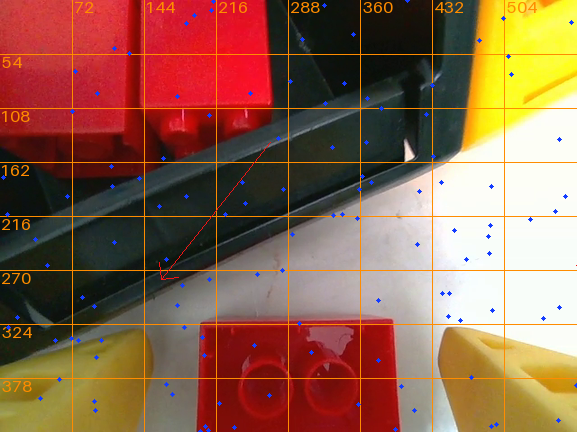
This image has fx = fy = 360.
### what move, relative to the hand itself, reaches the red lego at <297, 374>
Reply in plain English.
Your fingertips get to the red lego at <297, 374> if you move the hand 0.1 centimetres right, 0.1 centimetres down and 0.7 centimetres back.

